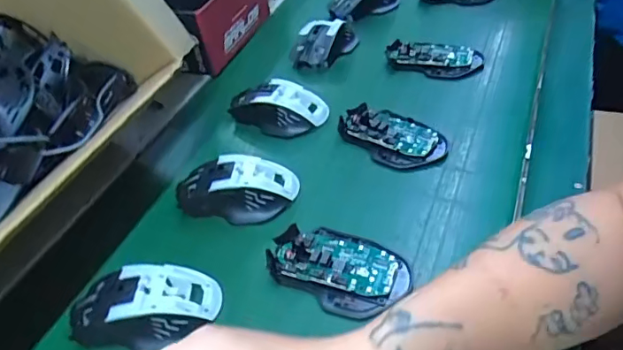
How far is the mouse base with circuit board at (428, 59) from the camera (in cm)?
65.2
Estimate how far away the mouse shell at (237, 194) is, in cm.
49.4
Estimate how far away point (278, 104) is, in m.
0.567
